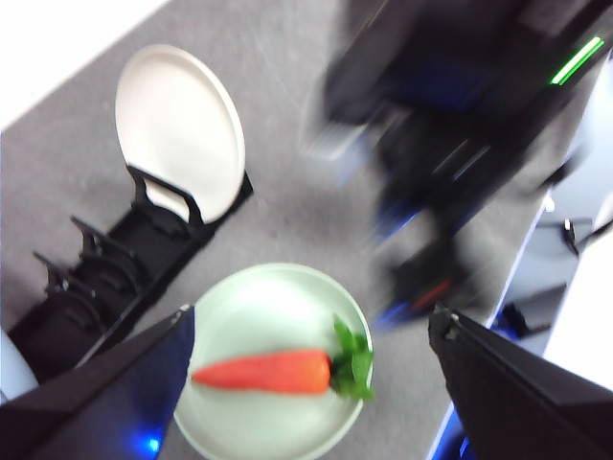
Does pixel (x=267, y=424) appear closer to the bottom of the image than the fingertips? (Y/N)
Y.
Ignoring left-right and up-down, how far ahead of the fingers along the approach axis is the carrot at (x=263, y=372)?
9 inches.
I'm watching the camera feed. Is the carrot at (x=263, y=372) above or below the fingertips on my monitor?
Below.
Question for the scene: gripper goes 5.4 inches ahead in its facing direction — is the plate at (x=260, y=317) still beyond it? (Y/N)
Y.
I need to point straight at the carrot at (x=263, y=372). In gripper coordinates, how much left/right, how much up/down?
2 inches to the left / 8 inches down.
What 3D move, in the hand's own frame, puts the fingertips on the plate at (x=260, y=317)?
2 inches to the left / 7 inches down / 11 inches forward.
